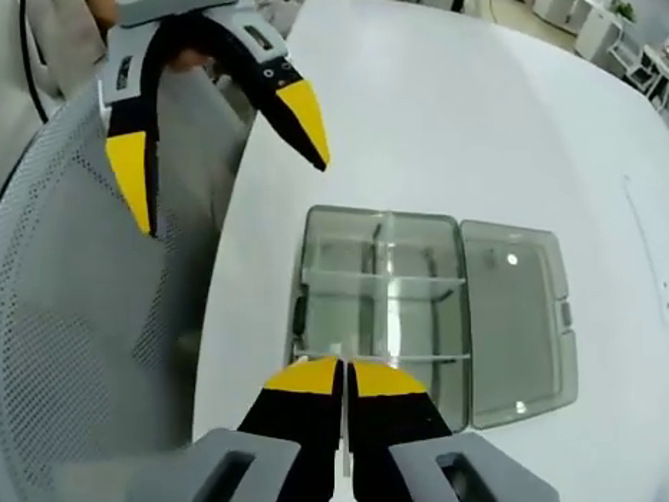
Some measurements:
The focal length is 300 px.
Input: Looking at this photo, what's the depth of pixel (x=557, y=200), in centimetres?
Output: 29 centimeters.
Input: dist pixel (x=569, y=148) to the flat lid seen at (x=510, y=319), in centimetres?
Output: 32 centimeters.
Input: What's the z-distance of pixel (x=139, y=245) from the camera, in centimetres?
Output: 23 centimeters.
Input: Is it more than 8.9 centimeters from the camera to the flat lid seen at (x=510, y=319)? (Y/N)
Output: Y.
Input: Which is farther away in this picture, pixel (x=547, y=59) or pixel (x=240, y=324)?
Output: Pixel (x=547, y=59).
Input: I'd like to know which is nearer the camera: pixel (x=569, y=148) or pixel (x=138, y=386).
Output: Pixel (x=138, y=386).
